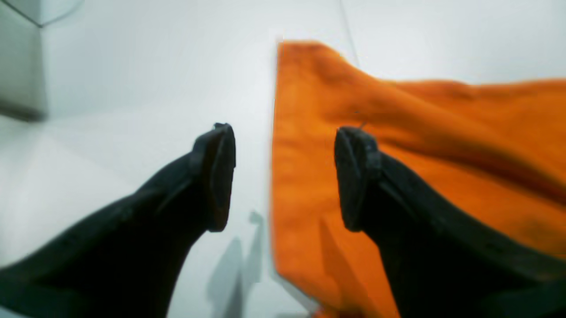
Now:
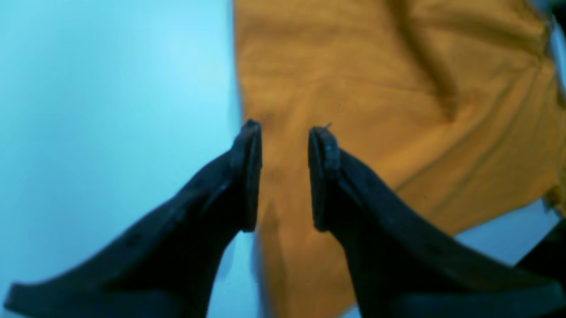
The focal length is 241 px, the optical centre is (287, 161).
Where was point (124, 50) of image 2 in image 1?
[204, 294]
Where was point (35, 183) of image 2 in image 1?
out of view
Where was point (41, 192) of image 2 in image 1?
out of view
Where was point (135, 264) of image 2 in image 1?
on the gripper
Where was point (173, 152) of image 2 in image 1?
out of view
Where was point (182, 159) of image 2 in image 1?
out of view
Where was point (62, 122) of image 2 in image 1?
out of view
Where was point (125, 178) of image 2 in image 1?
out of view
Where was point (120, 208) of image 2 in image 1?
out of view
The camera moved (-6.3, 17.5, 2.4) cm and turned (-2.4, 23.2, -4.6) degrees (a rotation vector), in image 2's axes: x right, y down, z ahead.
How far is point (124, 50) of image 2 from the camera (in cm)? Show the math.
Same point in image 1: (204, 294)
Lens distortion: small
With the camera's turn undone = (204, 294) rotated by (2.4, -23.2, 4.6) degrees = (58, 303)
Shift in y = 303 - 50 = 253 px
Pixels from centre = 303 - 161 = 142 px
Depth = (focal length * move down - pixels from centre * move ahead) / shift = (241 * 17.5 - 142 * 2.4) / 253 = (4217.5 - 340.8) / 253 = 3876.7 / 253 = 15.3 cm
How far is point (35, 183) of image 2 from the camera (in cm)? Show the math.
Same point in image 1: out of view, so can't triangulate
Depth: about 12.7 cm
